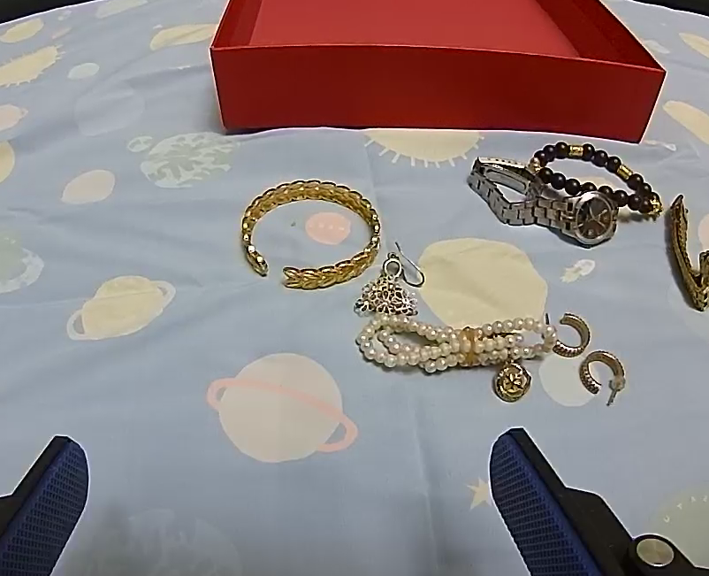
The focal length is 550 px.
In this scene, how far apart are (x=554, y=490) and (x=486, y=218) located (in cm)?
16.5

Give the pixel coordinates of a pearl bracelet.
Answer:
(455, 346)

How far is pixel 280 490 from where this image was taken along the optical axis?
0.16 m

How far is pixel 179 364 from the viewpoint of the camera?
0.19m

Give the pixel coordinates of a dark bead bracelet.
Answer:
(599, 174)

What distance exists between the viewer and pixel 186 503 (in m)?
0.16

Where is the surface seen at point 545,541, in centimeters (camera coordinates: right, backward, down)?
(3.6, -8.8, 4.5)

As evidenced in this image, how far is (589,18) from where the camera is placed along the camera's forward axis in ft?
1.05

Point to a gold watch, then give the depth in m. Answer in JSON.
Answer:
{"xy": [690, 254], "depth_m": 0.229}

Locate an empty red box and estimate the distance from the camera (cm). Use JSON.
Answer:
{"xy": [432, 90], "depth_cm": 25.9}

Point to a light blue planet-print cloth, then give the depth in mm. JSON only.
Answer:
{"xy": [26, 319], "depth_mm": 199}

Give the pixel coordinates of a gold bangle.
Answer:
(310, 235)

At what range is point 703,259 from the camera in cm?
22.0

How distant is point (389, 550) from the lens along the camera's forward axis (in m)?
0.15

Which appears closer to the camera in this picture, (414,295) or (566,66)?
(414,295)

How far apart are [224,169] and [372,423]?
0.15m

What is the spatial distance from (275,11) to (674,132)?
0.29m

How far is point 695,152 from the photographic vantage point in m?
0.28

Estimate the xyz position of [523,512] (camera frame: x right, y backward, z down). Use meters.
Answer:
(0.035, -0.099, 0.044)

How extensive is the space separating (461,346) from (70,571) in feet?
0.49

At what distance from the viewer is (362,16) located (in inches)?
14.61

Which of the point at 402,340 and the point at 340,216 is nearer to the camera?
the point at 402,340

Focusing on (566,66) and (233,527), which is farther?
(566,66)
